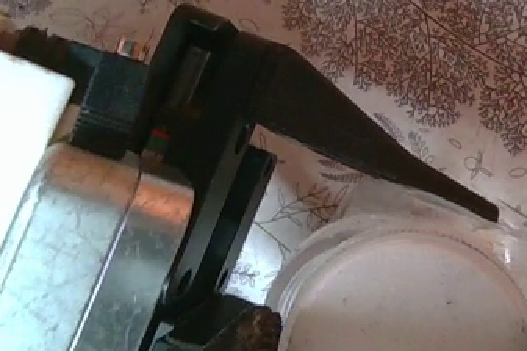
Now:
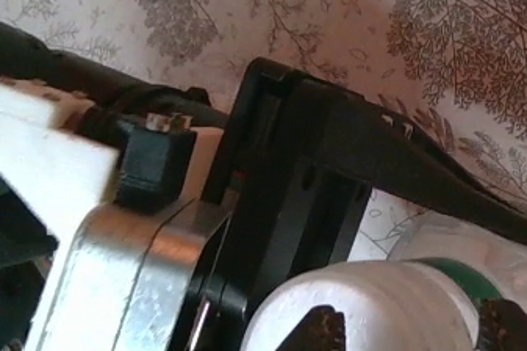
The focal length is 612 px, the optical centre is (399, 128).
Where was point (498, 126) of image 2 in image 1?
[398, 108]
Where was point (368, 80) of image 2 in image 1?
hidden
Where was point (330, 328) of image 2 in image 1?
on the gripper
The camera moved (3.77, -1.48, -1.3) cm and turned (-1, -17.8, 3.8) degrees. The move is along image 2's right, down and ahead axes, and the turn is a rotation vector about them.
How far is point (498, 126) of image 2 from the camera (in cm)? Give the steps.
Match in image 1: (398, 108)
Lens distortion: small
Without the rotation = (398, 108) rotated by (1, 17.8, -3.8) degrees = (593, 90)
Disparity in x = 593 - 498 = 95 px
Pixels from centre = 593 - 399 = 194 px
Depth = (focal length × move right - pixels from centre × move ahead) / disparity = (612 × 3.77 - 194 × (-1.3)) / 95 = (2307.24 - (-252.2)) / 95 = 2559.44 / 95 = 26.9 cm
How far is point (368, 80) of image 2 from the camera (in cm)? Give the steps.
Match in image 1: hidden, so can't triangulate
Estimated depth ≈ 30.4 cm
